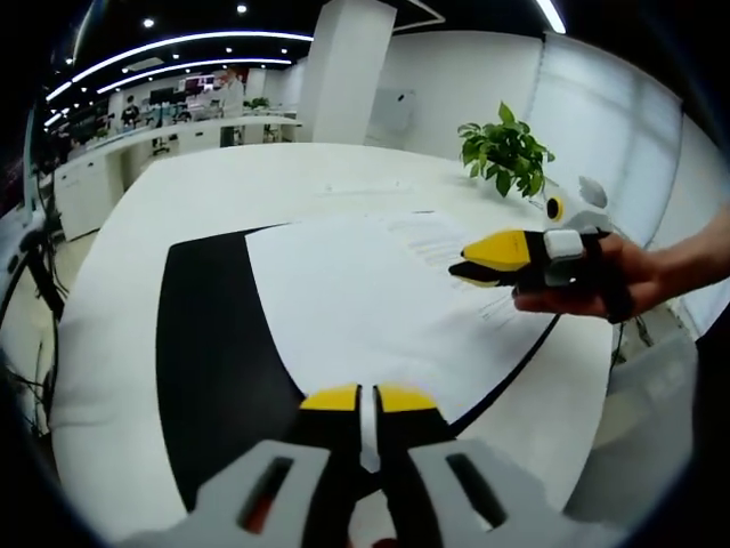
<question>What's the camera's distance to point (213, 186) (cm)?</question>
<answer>40.5</answer>
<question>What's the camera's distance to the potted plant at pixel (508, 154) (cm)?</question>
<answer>68.0</answer>
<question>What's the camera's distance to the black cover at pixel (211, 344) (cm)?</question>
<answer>16.2</answer>
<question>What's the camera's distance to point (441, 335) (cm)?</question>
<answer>21.5</answer>
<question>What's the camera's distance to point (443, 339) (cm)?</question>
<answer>21.1</answer>
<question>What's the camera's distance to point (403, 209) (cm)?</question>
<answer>45.8</answer>
